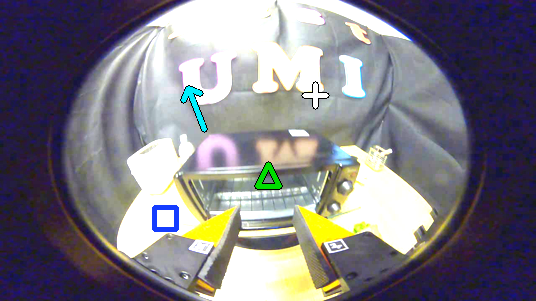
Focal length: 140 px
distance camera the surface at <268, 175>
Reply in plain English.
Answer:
Close to 0.204 m.
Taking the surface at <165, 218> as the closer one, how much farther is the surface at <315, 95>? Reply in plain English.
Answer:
Approximately 0.316 m.
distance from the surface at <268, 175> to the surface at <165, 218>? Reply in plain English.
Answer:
Best guess: 0.359 m.
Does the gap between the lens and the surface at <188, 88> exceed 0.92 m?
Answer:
no
